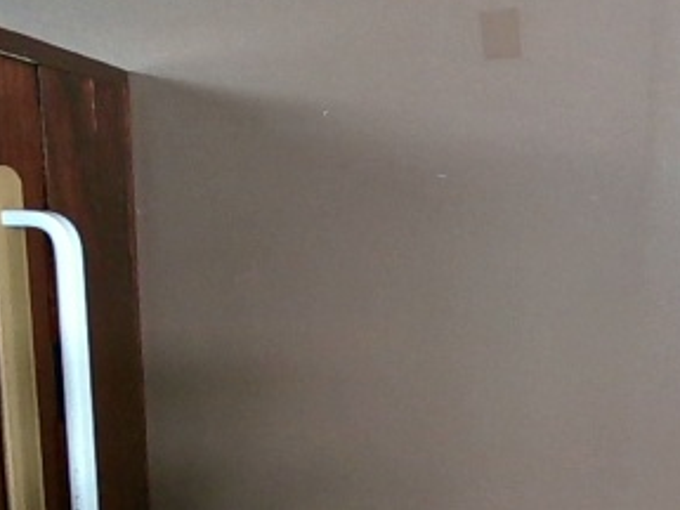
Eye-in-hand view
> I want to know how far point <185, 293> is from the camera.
602 mm
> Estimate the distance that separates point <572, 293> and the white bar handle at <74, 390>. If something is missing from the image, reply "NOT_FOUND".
289 mm
